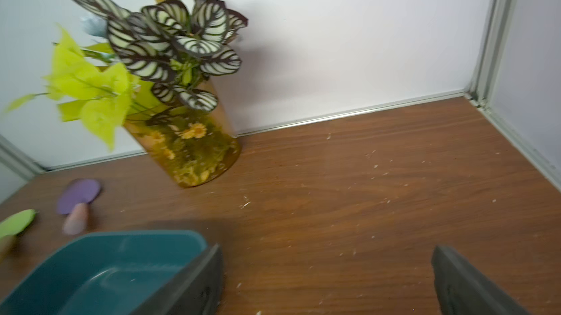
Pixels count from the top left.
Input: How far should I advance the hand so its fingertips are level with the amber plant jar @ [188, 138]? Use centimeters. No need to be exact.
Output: 28 centimeters more.
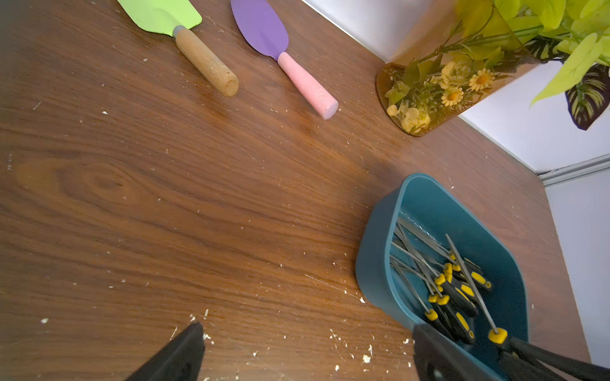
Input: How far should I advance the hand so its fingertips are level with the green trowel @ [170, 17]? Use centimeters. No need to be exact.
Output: 24 centimeters more.
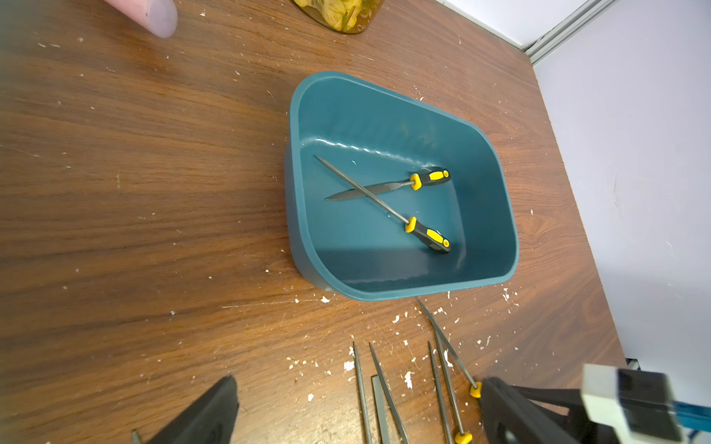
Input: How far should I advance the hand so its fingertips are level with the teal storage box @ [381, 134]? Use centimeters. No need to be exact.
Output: 22 centimeters more.
